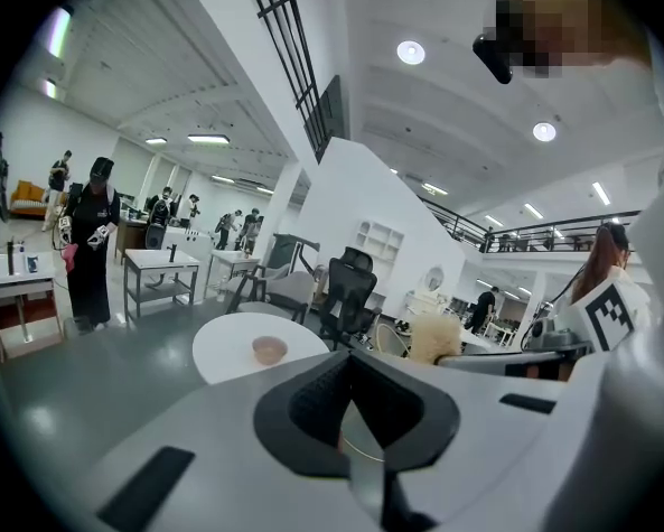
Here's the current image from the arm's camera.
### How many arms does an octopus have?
An octopus has eight arms.

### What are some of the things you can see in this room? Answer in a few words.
People, tables, chairs, shelves, ceiling lights, railings

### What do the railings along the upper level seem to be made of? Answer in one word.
Metal

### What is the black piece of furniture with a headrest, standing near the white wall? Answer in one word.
Chair

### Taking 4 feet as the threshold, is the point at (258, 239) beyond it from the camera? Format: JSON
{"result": true}

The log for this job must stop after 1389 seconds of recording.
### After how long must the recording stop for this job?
The recording must stop after 1389 seconds.

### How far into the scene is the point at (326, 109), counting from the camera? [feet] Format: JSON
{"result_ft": 14.6}

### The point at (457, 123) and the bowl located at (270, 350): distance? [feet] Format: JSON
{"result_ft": 20.9}

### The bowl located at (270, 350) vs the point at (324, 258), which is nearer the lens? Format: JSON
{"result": "bowl located at (270, 350)"}

